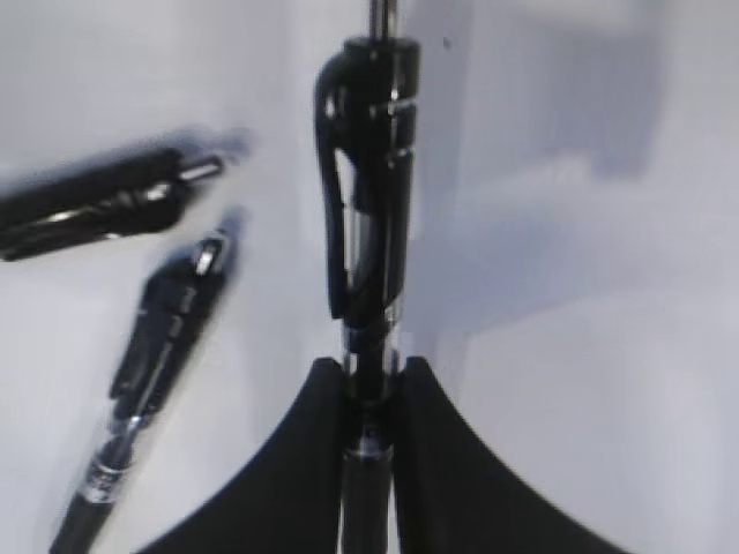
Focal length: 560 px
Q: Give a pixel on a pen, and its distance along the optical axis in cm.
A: [370, 208], 9.2 cm
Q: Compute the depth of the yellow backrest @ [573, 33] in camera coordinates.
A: No yellow backrest visible
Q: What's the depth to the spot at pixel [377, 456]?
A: 11.4 cm
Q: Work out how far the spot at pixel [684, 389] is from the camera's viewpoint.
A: 14.9 cm
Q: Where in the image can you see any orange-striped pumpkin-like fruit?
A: No orange-striped pumpkin-like fruit in view
